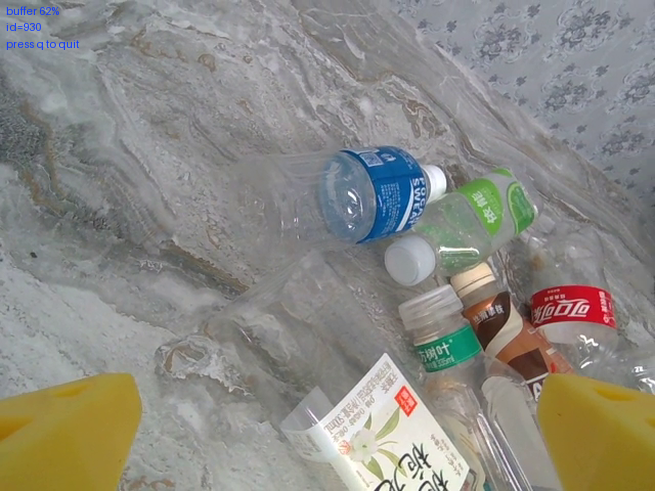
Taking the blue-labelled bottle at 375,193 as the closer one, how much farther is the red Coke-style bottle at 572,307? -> Approximately 7.5 cm
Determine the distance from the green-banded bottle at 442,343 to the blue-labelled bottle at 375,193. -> Approximately 10.2 cm
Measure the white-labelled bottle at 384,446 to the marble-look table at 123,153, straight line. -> Approximately 22.1 cm
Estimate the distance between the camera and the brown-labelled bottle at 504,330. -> Approximately 29.0 cm
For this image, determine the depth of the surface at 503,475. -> Approximately 23.6 cm
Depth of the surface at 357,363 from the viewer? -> Approximately 26.4 cm
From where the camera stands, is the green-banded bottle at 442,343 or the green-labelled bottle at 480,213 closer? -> The green-banded bottle
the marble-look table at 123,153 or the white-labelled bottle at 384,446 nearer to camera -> The white-labelled bottle
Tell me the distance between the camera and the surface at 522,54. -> Approximately 47.6 cm
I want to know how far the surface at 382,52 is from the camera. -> Approximately 40.8 cm
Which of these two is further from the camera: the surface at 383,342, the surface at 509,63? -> The surface at 509,63
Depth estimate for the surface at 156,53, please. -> Approximately 27.8 cm
